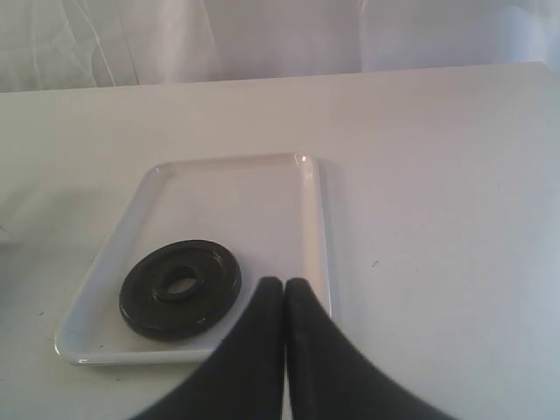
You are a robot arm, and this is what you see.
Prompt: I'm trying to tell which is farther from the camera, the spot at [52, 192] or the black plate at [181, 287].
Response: the spot at [52, 192]

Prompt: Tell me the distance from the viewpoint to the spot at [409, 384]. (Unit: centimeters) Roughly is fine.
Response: 26 cm

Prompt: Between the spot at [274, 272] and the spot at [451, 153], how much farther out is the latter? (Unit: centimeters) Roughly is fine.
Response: 10 cm

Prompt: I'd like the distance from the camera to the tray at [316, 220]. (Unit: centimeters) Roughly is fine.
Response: 39 cm

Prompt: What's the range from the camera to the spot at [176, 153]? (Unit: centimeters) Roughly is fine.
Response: 51 cm

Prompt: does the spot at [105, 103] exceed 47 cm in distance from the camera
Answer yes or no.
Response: yes

